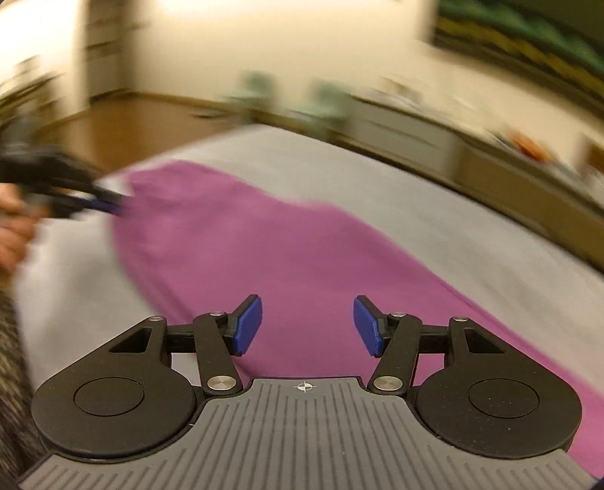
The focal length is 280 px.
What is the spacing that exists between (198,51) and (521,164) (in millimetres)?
2873

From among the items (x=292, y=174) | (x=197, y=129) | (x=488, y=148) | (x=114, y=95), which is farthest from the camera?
(x=114, y=95)

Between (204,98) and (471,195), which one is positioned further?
(204,98)

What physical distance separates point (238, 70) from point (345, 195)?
2157mm

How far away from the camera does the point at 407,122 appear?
3.978 feet

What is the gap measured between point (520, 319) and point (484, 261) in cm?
12.4

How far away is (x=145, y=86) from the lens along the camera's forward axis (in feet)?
10.296

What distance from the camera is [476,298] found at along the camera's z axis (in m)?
0.344

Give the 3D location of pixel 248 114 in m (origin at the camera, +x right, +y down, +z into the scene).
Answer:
(-0.431, -0.942, 1.839)

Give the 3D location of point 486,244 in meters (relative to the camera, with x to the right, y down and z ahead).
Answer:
(0.321, -0.001, 0.439)

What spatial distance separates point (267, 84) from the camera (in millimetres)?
1867

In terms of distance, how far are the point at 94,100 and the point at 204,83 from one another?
107.43 inches

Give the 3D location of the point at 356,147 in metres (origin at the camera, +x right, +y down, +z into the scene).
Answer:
(0.260, -0.533, 1.460)

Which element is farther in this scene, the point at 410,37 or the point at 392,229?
the point at 410,37

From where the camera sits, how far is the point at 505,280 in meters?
0.373

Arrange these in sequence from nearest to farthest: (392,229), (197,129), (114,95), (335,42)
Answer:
(392,229) < (335,42) < (197,129) < (114,95)

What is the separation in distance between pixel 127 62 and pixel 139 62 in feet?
1.871

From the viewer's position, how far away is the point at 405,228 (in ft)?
1.510

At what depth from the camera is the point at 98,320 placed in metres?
0.248

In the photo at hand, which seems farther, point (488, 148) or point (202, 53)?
point (202, 53)

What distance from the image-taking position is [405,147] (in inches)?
50.45

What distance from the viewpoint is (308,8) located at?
141.0 centimetres

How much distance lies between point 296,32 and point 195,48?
4.472ft
